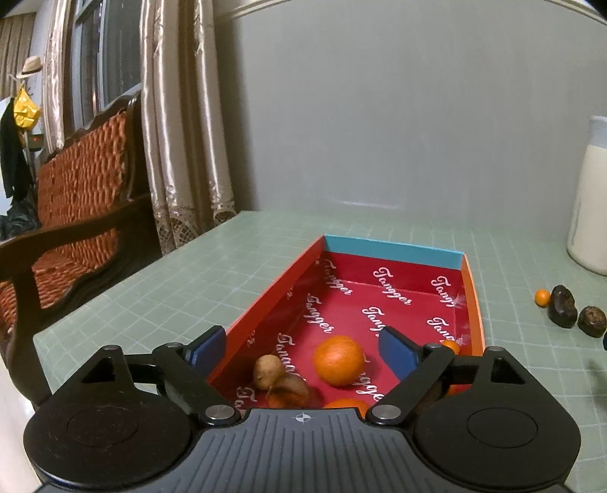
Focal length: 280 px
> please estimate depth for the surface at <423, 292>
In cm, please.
30.3 cm
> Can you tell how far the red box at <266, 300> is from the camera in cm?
22.6 cm
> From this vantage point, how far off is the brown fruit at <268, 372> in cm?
19.1 cm
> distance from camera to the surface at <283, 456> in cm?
4.7 cm
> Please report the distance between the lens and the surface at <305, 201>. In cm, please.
64.1 cm
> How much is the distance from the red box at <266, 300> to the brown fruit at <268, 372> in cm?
5.9 cm
